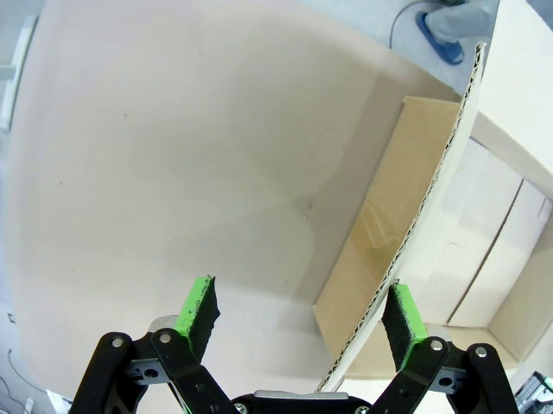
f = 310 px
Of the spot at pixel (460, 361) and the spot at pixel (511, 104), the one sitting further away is the spot at pixel (511, 104).
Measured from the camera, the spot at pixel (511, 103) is 7.5 inches away.
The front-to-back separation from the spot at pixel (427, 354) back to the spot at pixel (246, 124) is 7.1 inches.
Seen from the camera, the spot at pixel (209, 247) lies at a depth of 12.1 inches.
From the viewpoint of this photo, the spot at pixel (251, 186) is 11.4 inches away.
